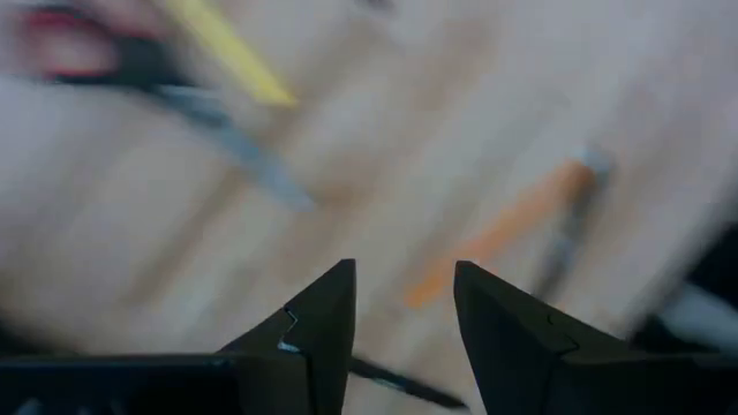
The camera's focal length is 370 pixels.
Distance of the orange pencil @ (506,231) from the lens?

27.1 cm

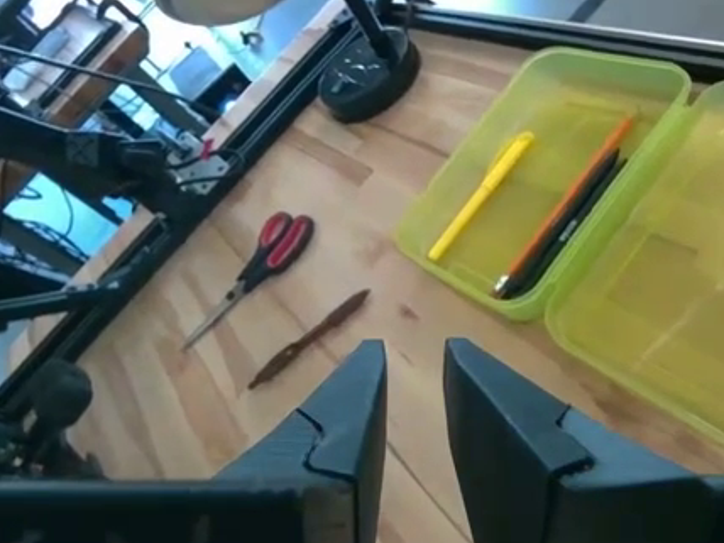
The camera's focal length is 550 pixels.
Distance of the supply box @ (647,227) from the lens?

37.0 cm

